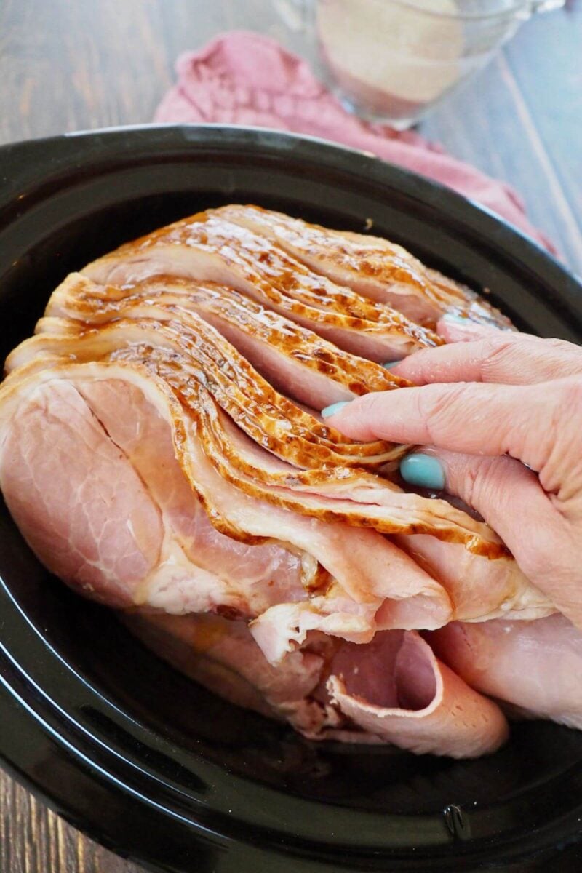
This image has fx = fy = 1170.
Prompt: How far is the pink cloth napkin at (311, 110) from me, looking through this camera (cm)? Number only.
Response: 58.8

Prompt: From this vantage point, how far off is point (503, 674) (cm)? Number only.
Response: 38.5

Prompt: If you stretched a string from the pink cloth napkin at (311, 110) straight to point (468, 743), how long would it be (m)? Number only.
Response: 0.341

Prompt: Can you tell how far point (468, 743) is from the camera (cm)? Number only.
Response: 37.5

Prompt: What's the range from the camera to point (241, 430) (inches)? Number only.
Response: 14.4

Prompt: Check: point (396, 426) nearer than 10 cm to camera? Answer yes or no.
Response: no

